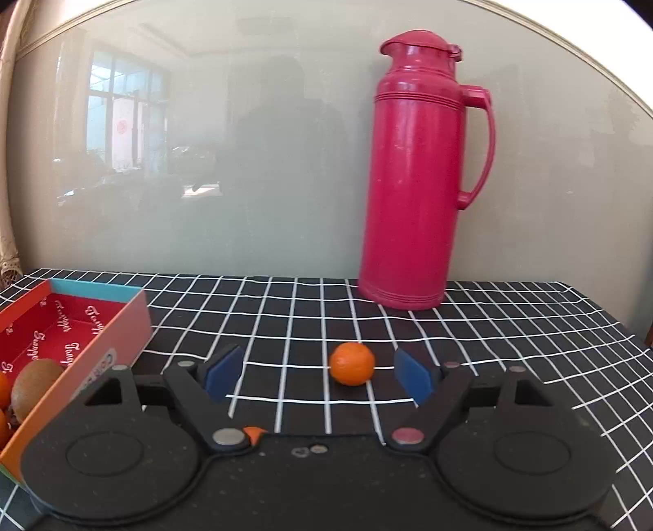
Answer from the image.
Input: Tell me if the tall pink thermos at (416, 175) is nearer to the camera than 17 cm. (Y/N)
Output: N
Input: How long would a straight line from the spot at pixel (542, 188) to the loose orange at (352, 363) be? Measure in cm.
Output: about 51.3 cm
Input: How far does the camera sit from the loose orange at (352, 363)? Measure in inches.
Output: about 9.8 in
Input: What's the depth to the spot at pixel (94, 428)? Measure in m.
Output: about 0.048 m
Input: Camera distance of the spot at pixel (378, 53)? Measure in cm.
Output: about 37.5 cm
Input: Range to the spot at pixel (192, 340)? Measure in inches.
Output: about 12.0 in
